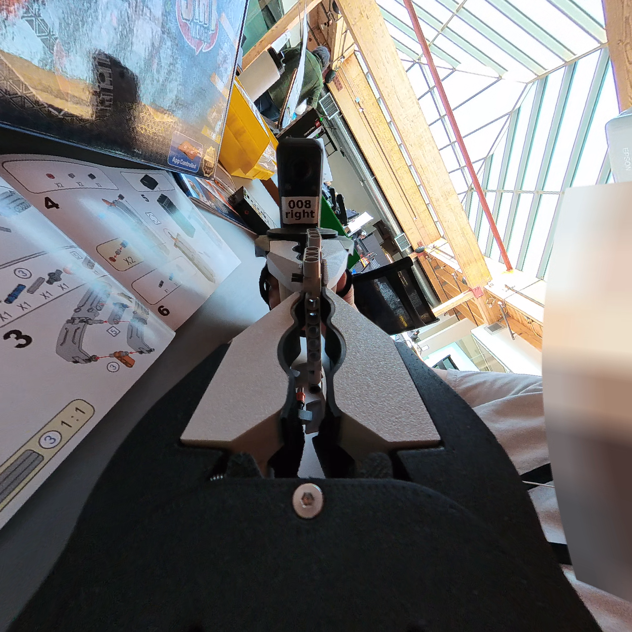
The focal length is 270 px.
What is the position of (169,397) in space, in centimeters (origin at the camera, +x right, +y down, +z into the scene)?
(-4.2, 2.3, 7.5)

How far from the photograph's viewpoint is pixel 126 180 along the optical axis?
8.80 inches

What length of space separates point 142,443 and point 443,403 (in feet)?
0.256

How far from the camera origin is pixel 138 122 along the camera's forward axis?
7.18 inches

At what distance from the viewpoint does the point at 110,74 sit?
6.02 inches

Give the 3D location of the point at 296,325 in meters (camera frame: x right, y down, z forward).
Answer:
(-0.008, 0.004, 0.105)

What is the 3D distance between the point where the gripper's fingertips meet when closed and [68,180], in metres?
0.168

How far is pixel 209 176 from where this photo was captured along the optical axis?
0.988 ft

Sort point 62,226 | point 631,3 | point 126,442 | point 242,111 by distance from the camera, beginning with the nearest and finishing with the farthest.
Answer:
point 126,442, point 62,226, point 242,111, point 631,3

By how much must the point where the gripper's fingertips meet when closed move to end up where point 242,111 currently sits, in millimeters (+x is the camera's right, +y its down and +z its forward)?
(-129, -345, 314)

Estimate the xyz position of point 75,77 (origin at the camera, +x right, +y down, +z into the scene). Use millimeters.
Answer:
(-124, -122, 136)

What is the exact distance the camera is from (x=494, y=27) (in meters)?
4.780

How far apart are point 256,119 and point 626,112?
2.564 meters

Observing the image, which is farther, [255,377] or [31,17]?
[31,17]

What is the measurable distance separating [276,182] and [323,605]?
3.115ft

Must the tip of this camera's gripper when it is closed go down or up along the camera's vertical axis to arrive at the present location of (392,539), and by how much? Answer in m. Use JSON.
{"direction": "down", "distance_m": 0.052}

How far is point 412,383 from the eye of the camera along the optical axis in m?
0.079

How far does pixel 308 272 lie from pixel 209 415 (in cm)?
7.3

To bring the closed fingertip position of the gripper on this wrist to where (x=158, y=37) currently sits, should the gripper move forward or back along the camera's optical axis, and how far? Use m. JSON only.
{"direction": "forward", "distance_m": 0.020}

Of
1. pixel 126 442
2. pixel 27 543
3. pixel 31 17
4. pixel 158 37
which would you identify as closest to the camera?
pixel 126 442

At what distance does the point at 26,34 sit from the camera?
4.45 inches

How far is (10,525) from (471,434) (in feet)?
0.463

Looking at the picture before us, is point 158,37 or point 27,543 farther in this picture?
point 158,37

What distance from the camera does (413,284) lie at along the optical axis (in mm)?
1148

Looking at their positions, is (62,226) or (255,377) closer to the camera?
(255,377)

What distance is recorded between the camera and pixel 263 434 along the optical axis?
0.224 feet

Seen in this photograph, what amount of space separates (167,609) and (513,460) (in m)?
0.410
